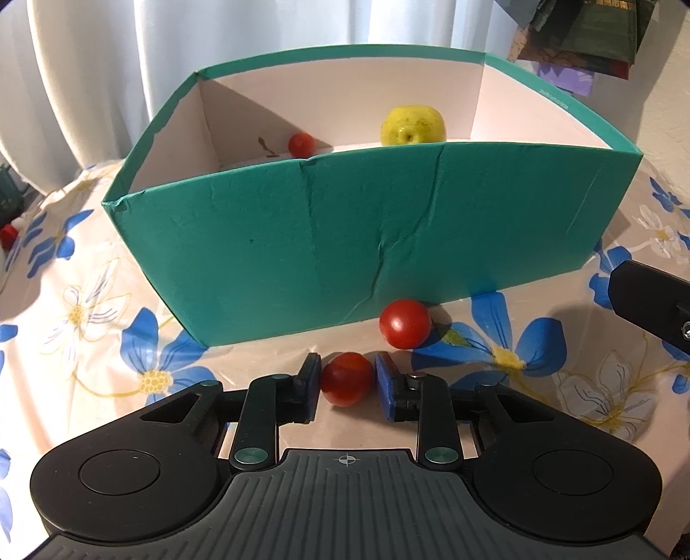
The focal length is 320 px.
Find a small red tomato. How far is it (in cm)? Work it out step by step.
Location: (403, 322)
Opposite edges: (394, 301), (416, 346)
Apparent size = √((416 - 394)² + (346 - 301)²) = 50 px
Real size ≈ 2.7 cm
Depth = focal length · real size / apparent size = 320 · 2.7 / 50 = 17.3 cm
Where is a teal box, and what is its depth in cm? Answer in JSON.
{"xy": [255, 241], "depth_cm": 12.0}
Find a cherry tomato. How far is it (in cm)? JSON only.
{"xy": [300, 144], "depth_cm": 28.1}
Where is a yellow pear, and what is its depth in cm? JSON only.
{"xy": [408, 123], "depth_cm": 23.0}
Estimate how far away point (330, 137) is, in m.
0.299
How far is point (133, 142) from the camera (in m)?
0.375
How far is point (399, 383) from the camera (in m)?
0.102
